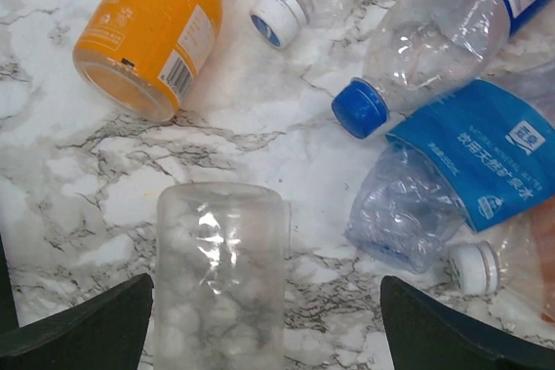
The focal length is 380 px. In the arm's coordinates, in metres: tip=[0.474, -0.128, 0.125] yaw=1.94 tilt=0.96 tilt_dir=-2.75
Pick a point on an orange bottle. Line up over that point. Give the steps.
Orange bottle: pixel (141, 50)
Spot straight below the gripper: (278, 278)
Gap right in the picture ≈ -0.070 m
Gap up in the picture ≈ 0.122 m
Picture right, in the arm's axes = (cos(yaw), sin(yaw)) = (cos(1.94), sin(1.94)) = (-0.361, 0.933)
Picture up, in the arm's axes = (-sin(yaw), cos(yaw)) = (-0.933, -0.361)
Move = gap right × picture right + gap up × picture up = -0.070 × (-0.361, 0.933) + 0.122 × (-0.933, -0.361) = (-0.089, -0.109) m
New position = tip + move = (0.474, -0.128) + (-0.089, -0.109) = (0.385, -0.237) m
Length of the move = √((-0.089)² + (-0.109)²) = 0.141 m
Lined up before moving (within 0.02 m)? 0.141 ≥ 0.02, so no
